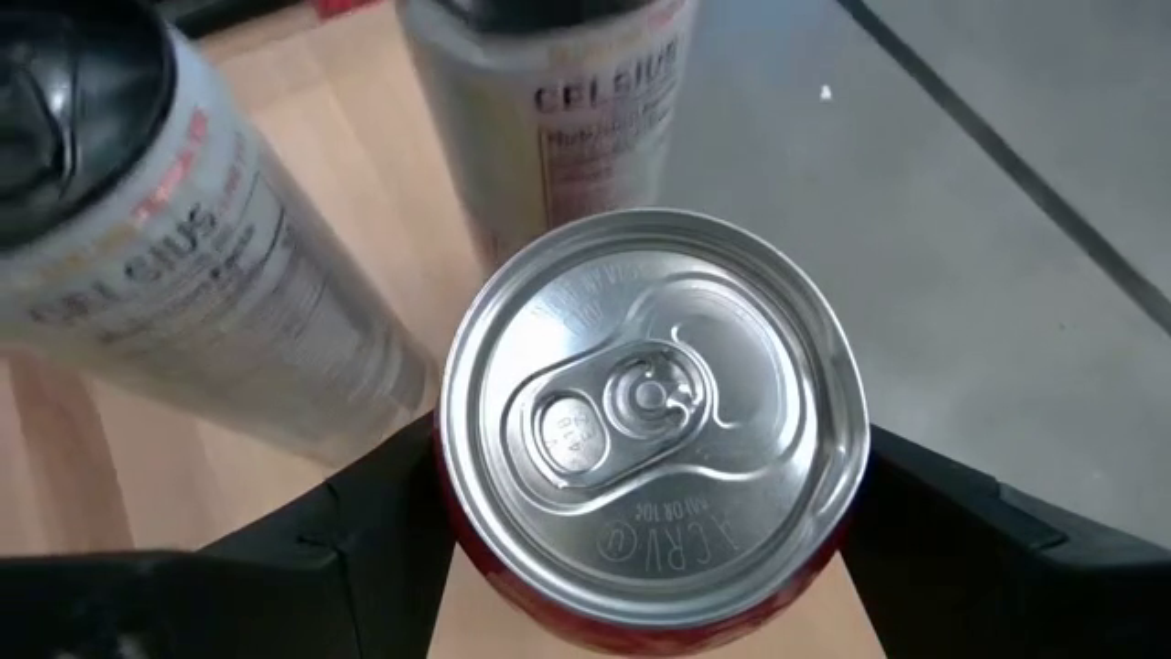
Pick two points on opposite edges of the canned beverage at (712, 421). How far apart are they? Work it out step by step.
True size: about 5.9 cm
Edges: (444, 469), (862, 395)
Apparent size = sqrt((862 - 444)^2 + (469 - 395)^2) = 424 px
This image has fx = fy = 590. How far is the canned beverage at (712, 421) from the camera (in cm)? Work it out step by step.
Depth = focal length * true size / apparent size = 590 * 5.9 / 424 = 8.2 cm
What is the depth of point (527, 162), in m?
0.117
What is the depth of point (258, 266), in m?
0.111
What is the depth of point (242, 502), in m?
0.213
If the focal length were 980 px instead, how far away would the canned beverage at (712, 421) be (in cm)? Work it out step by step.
Depth = focal length * true size / apparent size = 980 * 5.9 / 424 = 13.6 cm
